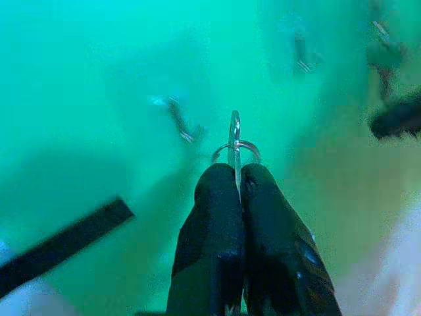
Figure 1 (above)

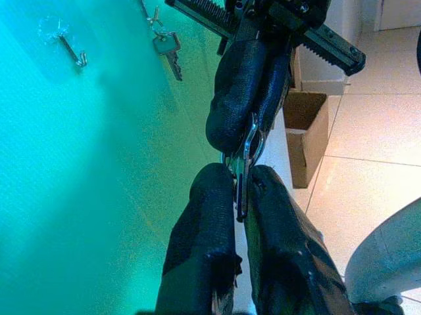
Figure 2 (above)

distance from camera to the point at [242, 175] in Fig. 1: 0.088 m
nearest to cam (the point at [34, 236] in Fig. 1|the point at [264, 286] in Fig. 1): the point at [264, 286] in Fig. 1
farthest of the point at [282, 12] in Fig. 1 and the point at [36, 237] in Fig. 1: the point at [282, 12] in Fig. 1
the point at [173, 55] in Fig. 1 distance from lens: 0.122 m
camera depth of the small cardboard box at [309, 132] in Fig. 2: 0.967 m
